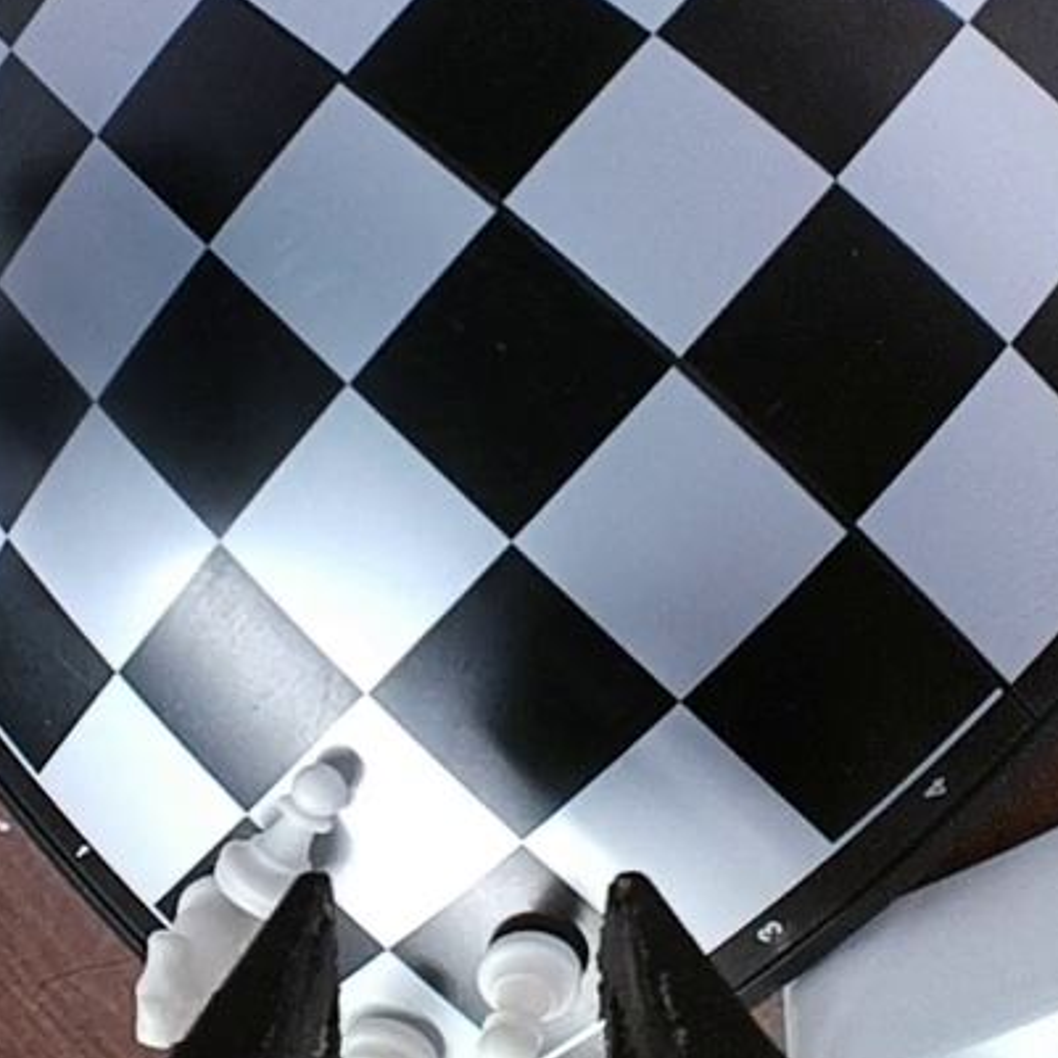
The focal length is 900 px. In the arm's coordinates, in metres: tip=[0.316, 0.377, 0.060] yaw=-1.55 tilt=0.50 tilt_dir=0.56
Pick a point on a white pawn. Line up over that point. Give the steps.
White pawn: pixel (529, 972)
Where the gripper would land: (525, 822)
Error right in the picture: about 0.003 m
Error up in the picture: about -0.023 m
Picture right, in the arm's axes = (cos(yaw), sin(yaw)) = (cos(-1.55), sin(-1.55)) = (0.021, -1.000)
Picture up, in the arm's axes = (-sin(yaw), cos(yaw)) = (1.000, 0.021)
Move = error right * picture right + error up * picture up = 0.003 * (0.021, -1.000) + (-0.023) * (1.000, 0.021) = (-0.023, -0.003) m
Target = tip + move = (0.316, 0.377) + (-0.023, -0.003) = (0.293, 0.374) m
Distance to move = sqrt((-0.023)^2 + (-0.003)^2) = 0.023 m
Lined up already (within 0.02 m)? 0.023 >= 0.02, so no
